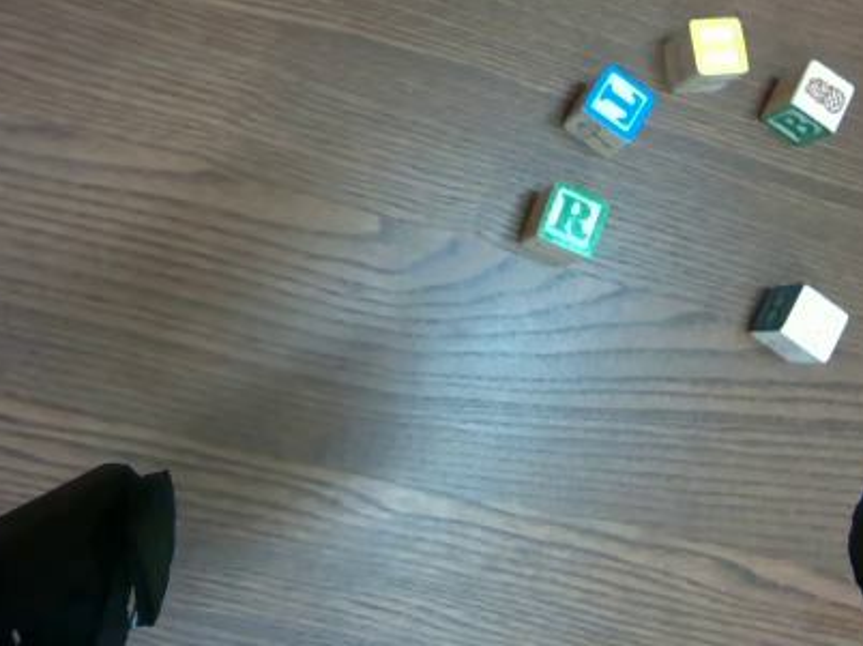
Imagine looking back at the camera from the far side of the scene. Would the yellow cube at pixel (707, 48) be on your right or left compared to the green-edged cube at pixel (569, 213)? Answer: left
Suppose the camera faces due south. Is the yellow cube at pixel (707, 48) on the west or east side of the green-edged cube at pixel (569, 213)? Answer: west
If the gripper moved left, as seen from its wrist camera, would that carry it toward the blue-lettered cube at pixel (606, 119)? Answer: no
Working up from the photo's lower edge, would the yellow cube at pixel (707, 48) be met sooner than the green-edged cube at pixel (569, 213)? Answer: no
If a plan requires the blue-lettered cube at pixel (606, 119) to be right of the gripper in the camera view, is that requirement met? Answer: yes
